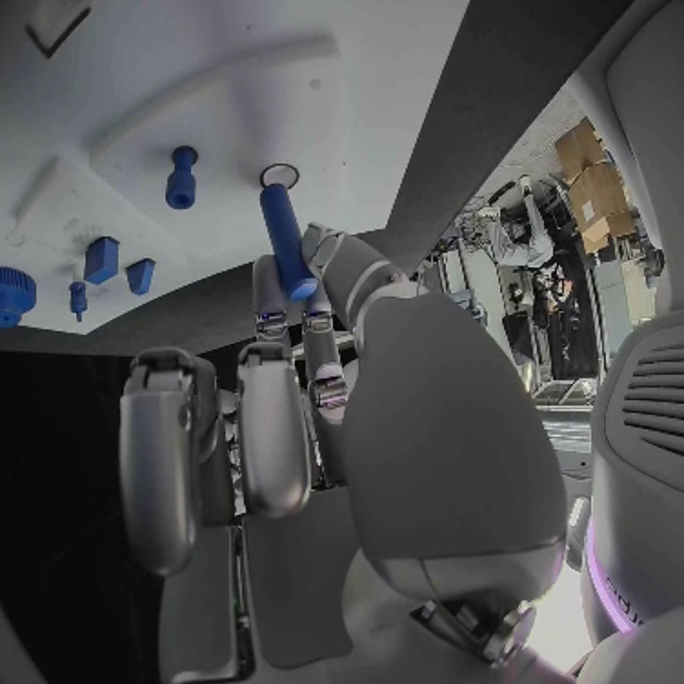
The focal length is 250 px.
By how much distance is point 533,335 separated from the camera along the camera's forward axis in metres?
2.480

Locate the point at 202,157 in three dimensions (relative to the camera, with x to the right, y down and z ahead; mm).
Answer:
(-66, -67, 91)

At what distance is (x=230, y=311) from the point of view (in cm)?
35.9

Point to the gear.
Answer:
(4, 291)

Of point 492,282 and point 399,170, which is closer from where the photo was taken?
point 399,170

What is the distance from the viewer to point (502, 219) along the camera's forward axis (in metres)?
2.219

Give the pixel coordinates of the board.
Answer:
(211,15)

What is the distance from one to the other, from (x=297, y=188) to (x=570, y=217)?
3032 millimetres

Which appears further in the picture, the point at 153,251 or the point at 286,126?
the point at 153,251

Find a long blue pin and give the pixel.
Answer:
(284, 244)

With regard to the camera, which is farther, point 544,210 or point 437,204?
point 544,210

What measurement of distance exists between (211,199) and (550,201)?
10.214 feet

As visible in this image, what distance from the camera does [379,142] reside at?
122 millimetres

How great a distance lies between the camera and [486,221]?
2276 millimetres

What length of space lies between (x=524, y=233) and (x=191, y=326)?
290.4 cm

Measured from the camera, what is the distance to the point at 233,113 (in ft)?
0.255

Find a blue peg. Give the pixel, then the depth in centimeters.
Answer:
(182, 177), 8.2 centimeters

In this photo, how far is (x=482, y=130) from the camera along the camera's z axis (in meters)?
0.120

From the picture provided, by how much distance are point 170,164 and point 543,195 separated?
3.156 metres

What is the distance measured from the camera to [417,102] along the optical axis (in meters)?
0.098

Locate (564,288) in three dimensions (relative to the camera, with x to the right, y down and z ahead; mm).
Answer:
(2427, -480, 1940)
